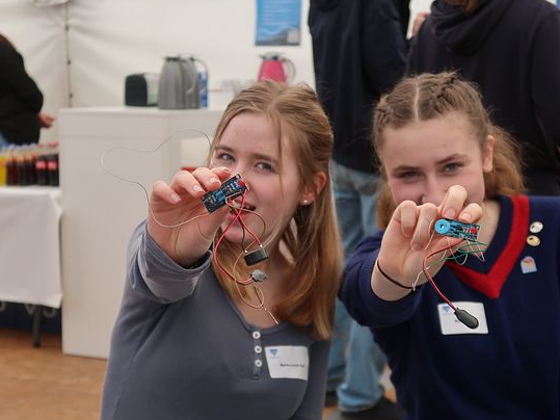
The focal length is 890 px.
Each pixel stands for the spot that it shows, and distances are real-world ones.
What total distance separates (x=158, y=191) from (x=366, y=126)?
6.41 feet

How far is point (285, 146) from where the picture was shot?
160cm

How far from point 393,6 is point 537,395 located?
1862 mm

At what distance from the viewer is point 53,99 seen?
606cm

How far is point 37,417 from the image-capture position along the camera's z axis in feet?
11.1

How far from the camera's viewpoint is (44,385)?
374 cm

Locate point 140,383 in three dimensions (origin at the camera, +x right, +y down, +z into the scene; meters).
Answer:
(-0.23, 0.29, 1.50)

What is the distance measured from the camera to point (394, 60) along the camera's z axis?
310cm

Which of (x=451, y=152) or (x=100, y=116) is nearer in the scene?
(x=451, y=152)

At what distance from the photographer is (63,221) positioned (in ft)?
13.4

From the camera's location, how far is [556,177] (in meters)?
2.44

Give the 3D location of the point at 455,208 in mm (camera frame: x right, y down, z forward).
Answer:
(237, -2, 1210)

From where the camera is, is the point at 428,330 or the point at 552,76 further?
the point at 552,76

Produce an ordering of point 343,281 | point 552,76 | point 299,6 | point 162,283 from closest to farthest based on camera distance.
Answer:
point 162,283
point 343,281
point 552,76
point 299,6

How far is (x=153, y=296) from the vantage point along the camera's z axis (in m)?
1.44

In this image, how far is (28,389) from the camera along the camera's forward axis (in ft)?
12.1

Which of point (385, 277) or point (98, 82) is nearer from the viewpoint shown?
point (385, 277)

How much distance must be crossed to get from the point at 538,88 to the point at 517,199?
0.77 m

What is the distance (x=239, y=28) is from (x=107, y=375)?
412 cm

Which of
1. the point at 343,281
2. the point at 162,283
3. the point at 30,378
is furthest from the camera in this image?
the point at 30,378

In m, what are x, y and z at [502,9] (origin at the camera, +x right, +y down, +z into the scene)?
(0.59, -0.53, 2.40)

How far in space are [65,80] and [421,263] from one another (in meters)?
5.09

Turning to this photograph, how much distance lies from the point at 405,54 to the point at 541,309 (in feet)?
5.52
